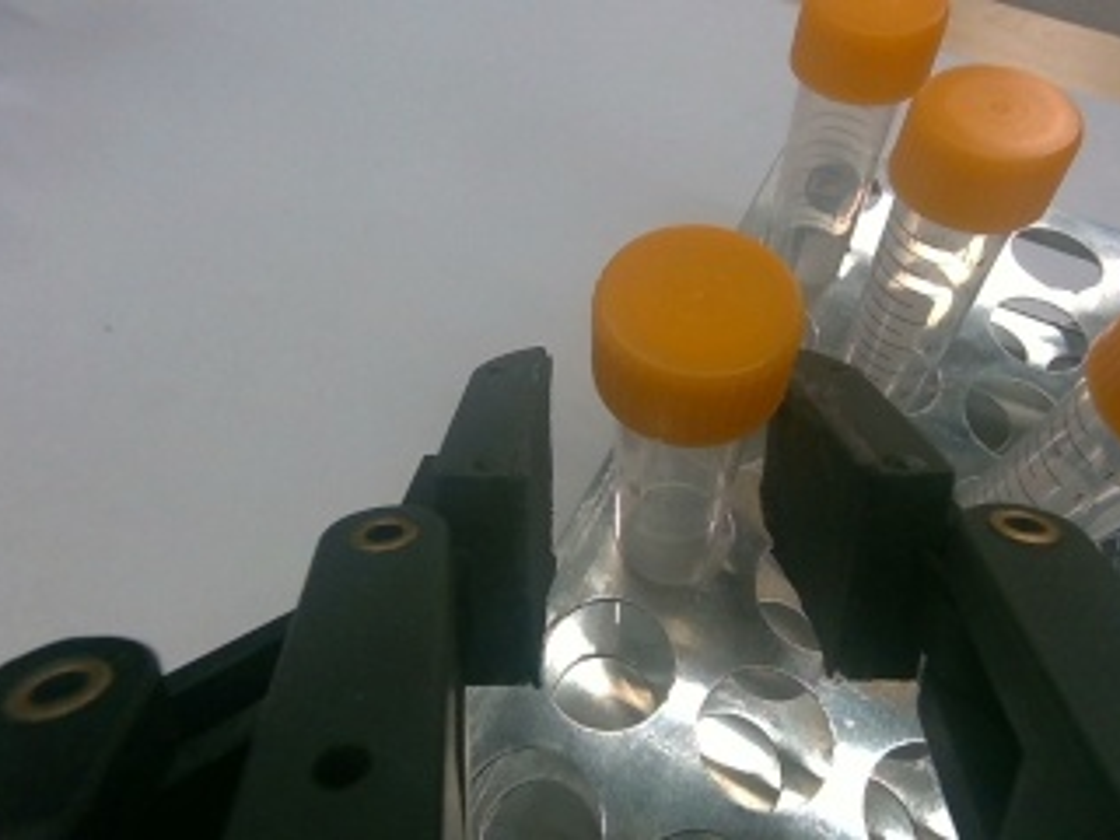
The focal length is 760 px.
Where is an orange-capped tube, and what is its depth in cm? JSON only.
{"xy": [995, 127], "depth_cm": 9.1}
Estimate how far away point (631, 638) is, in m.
0.11
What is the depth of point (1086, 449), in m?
0.09
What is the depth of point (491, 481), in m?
0.07
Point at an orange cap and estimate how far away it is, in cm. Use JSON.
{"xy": [694, 288], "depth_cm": 7.3}
